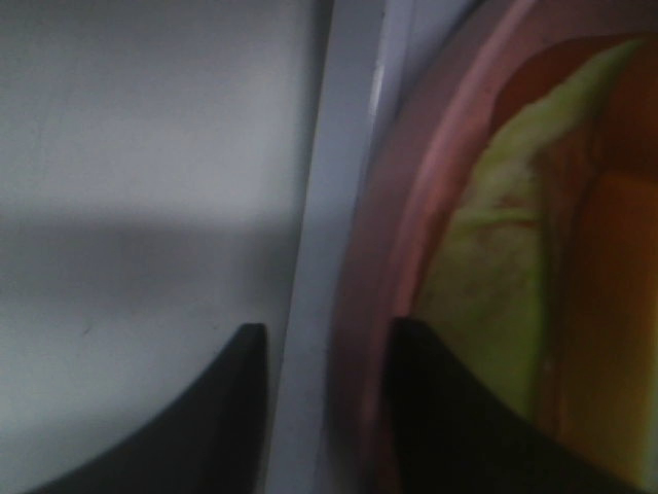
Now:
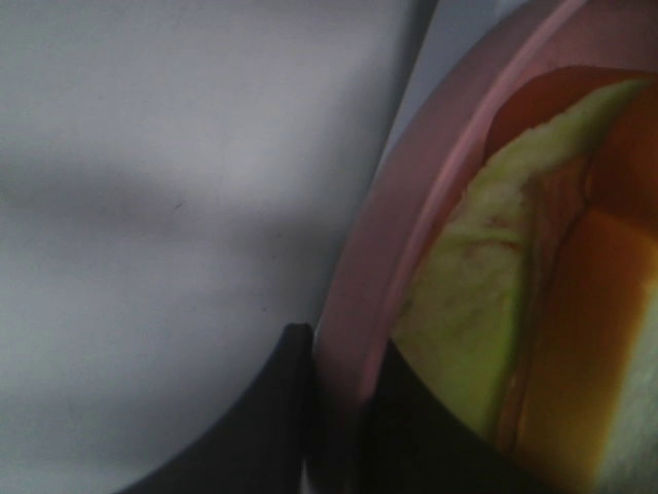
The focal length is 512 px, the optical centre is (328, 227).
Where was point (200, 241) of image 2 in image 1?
[121, 366]
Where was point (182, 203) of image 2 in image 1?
[88, 332]
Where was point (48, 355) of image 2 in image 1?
out of view
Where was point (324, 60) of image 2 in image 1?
[211, 136]
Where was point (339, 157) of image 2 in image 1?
[259, 232]
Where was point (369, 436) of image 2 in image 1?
on the gripper
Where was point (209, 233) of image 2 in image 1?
[129, 355]
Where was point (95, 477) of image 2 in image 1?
out of view
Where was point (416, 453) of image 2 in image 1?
on the gripper
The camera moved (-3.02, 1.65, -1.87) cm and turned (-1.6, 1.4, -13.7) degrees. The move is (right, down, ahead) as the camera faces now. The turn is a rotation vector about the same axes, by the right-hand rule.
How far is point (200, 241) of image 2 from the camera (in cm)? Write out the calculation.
Same point in image 1: (121, 366)
Lens distortion: small
With the camera's turn undone = (121, 366) rotated by (1.6, -1.4, 13.7) degrees = (82, 298)
Disparity in x = 82 - 200 = -118 px
Pixels from centre = 82 - 328 = -246 px
Depth = (focal length · move right - pixels from centre · move ahead) / disparity = (512 · (-3.02) - (-246) · (-1.87)) / (-118) = (-1546.24 - 460.02) / (-118) = -2006.26 / (-118) = 17.0 cm
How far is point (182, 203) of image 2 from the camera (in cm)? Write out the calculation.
Same point in image 1: (88, 332)
Lens distortion: small
With the camera's turn undone = (88, 332) rotated by (1.6, -1.4, 13.7) degrees = (57, 257)
Disparity in x = 57 - 182 = -125 px
Pixels from centre = 57 - 328 = -271 px
Depth = (focal length · move right - pixels from centre · move ahead) / disparity = (512 · (-3.02) - (-271) · (-1.87)) / (-125) = (-1546.24 - 506.77) / (-125) = -2053.01 / (-125) = 16.4 cm
